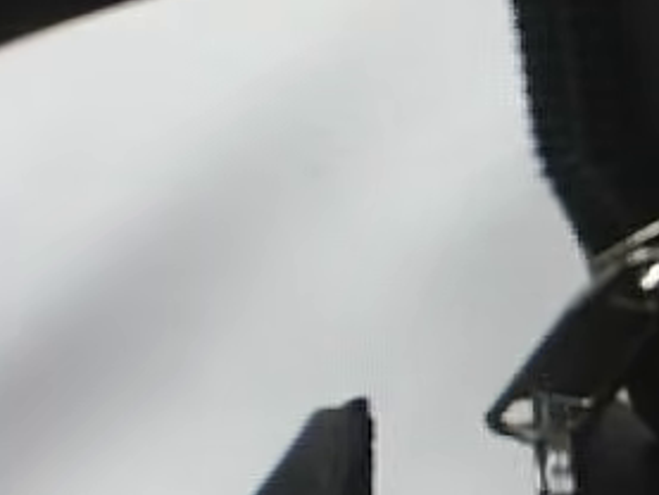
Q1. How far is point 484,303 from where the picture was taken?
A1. 34.5 cm

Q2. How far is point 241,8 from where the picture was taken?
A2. 43.7 cm

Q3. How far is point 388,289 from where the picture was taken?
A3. 36.1 cm

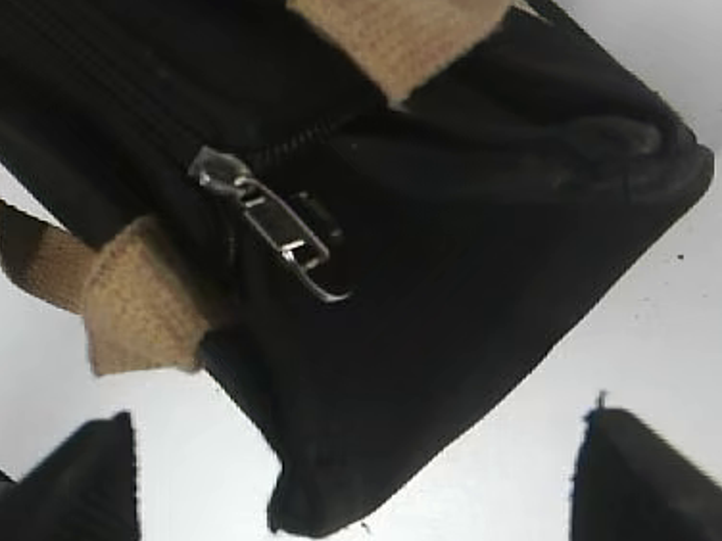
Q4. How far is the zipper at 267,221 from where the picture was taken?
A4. 17.5 cm

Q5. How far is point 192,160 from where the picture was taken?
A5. 17.2 cm

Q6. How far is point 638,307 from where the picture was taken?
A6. 32.4 cm

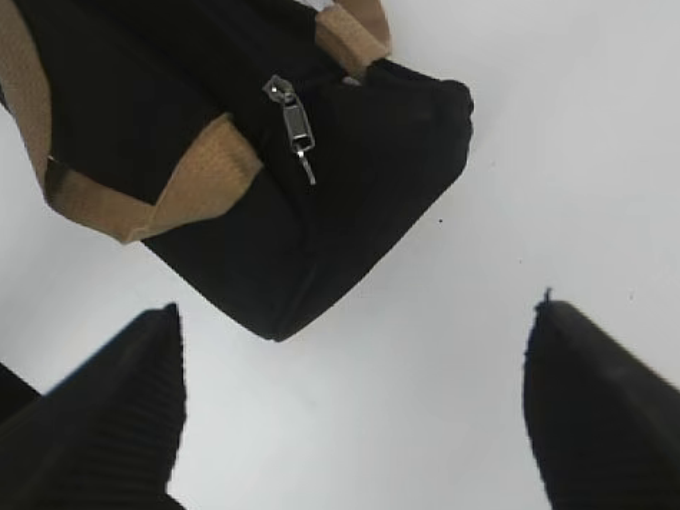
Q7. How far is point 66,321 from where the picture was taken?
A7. 42.4 cm

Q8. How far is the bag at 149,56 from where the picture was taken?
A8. 26.8 cm

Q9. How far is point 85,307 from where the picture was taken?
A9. 42.4 cm

